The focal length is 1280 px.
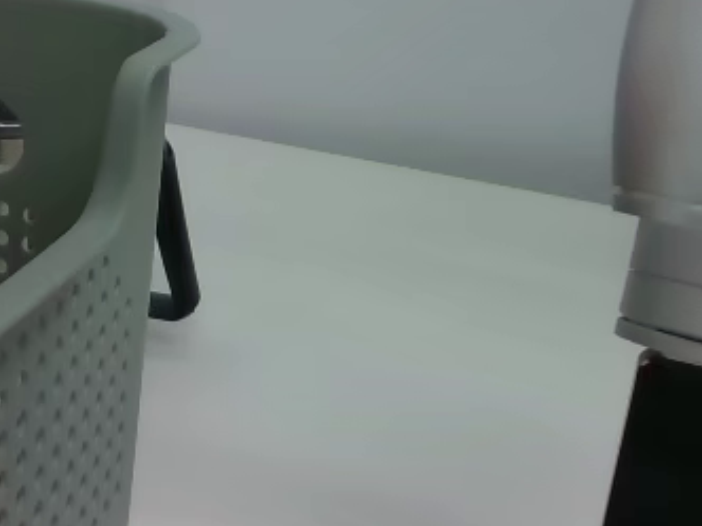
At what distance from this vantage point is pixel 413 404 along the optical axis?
56.8 cm

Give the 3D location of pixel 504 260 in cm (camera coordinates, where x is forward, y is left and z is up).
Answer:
(73.7, -8.7, 0.1)

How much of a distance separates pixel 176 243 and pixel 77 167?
0.156m

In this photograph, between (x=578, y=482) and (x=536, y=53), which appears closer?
(x=578, y=482)

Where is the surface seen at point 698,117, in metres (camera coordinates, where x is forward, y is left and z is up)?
(0.269, -0.072, 0.030)

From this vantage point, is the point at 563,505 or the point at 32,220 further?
the point at 563,505

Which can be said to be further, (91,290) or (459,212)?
(459,212)

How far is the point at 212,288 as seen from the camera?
0.657 m

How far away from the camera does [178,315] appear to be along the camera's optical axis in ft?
1.912

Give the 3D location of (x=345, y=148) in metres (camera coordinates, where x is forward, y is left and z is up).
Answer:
(0.931, 0.004, 0.083)

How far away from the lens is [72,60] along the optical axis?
0.395 m

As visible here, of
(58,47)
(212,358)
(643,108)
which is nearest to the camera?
(643,108)

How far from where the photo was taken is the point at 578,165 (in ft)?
2.971

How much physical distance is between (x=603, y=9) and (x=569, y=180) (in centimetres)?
12.1

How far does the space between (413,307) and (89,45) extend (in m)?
0.307

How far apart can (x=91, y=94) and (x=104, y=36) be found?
0.75 inches

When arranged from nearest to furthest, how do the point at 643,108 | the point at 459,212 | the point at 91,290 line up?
1. the point at 643,108
2. the point at 91,290
3. the point at 459,212

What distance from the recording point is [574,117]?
0.895m

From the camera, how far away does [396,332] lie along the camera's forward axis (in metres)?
0.634

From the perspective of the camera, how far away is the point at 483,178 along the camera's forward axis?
3.018ft

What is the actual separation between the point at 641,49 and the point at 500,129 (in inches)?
24.81

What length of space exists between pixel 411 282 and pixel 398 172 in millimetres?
192

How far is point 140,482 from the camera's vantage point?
1.597ft
